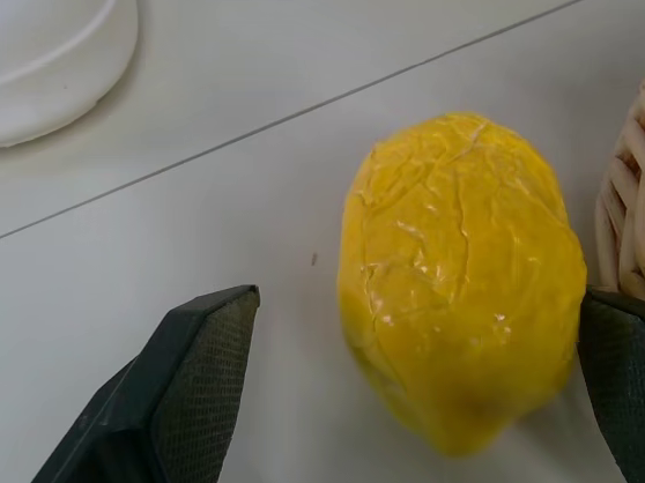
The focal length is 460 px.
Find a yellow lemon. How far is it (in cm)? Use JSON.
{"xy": [462, 281], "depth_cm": 7.5}
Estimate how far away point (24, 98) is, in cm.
14.8
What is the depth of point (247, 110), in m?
0.164
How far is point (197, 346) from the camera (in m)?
0.071
